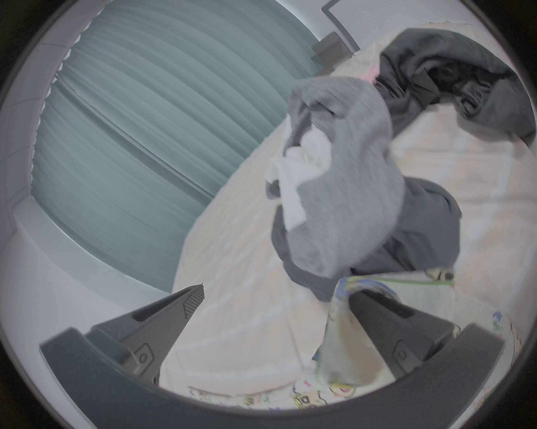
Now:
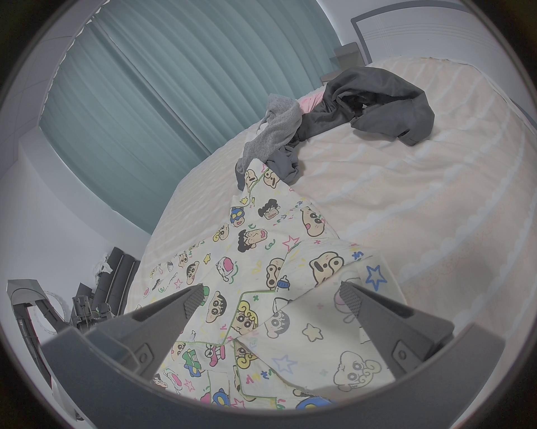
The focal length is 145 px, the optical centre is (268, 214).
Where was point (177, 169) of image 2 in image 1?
[181, 222]
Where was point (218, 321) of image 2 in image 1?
out of view
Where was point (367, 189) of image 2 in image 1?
out of view
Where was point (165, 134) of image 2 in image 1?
[158, 186]
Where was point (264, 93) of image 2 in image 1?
[259, 113]
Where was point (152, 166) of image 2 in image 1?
[153, 224]
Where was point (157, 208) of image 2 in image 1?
[170, 265]
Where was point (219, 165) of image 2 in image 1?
[230, 221]
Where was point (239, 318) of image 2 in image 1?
out of view
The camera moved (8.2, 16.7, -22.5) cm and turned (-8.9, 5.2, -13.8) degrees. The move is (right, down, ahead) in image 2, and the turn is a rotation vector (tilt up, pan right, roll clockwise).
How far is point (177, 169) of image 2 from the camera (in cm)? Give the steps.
Same point in image 1: (181, 222)
Lens distortion: too large to triangulate
Estimated depth ≈ 138.6 cm
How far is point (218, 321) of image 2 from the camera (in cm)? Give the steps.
Same point in image 1: out of view, so can't triangulate
Estimated depth ≈ 17.8 cm
